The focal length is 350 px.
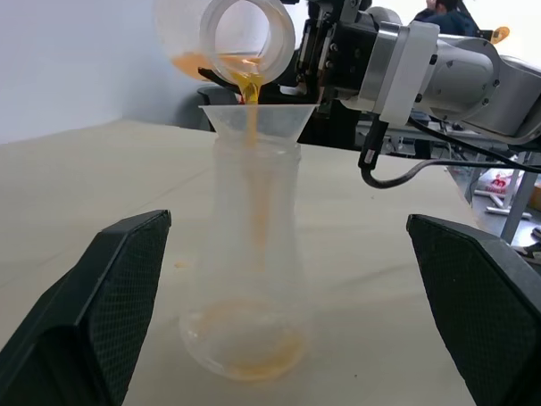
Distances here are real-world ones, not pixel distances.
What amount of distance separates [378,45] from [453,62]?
0.056 meters

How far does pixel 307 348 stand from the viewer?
0.236 m

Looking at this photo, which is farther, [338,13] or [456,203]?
[456,203]

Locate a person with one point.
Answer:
[445,8]

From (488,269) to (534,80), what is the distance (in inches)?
9.47

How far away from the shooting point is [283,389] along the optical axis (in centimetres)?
20.7

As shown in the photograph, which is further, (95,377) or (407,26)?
(407,26)

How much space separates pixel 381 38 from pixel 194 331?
218mm

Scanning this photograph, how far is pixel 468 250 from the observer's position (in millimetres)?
74

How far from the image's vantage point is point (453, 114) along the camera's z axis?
0.839 feet

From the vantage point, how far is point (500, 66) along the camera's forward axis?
0.776 ft

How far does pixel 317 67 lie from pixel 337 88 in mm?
20

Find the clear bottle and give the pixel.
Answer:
(252, 272)

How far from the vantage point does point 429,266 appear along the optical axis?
9.0cm

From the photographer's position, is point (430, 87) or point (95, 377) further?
point (430, 87)

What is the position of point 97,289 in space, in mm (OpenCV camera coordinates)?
(-30, 15, 60)

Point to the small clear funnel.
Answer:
(258, 120)

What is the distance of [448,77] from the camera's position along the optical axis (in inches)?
8.96

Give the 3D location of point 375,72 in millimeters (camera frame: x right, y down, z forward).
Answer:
(63, -79, 213)

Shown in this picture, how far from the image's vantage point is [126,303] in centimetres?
6.9
